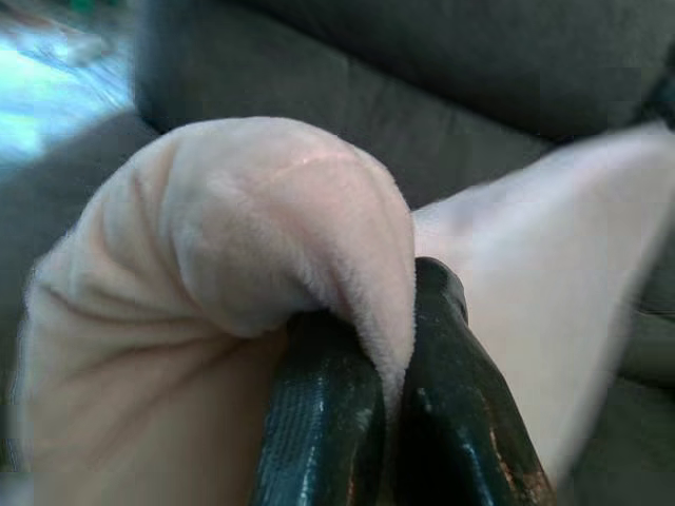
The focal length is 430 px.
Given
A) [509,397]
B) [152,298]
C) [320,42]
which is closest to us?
[509,397]

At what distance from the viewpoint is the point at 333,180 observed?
2.41 inches

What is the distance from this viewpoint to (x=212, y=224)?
6.3 cm

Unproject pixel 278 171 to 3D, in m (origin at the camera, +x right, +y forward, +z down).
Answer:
(-0.009, 0.061, -0.011)

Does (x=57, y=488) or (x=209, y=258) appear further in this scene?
(x=57, y=488)

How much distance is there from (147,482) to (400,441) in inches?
2.49

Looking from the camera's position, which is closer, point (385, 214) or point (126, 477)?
point (385, 214)

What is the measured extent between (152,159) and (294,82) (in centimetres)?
50.3

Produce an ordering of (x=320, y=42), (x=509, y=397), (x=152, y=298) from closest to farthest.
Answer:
(x=509, y=397) → (x=152, y=298) → (x=320, y=42)

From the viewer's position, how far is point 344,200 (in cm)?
6.0

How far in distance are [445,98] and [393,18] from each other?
0.418 feet

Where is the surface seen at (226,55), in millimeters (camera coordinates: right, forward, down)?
(-141, 527, -241)

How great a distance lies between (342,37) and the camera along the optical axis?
54.0 cm

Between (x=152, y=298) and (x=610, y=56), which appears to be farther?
(x=610, y=56)

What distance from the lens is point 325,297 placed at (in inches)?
2.39

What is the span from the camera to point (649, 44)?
56.1 cm

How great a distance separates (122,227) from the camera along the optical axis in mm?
82

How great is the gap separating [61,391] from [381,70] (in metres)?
0.552

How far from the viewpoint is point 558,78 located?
1.837 feet

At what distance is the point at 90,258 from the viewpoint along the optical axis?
8.6 cm

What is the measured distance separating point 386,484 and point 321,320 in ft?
0.087

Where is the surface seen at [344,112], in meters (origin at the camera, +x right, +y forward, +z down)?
(0.006, 0.561, -0.181)
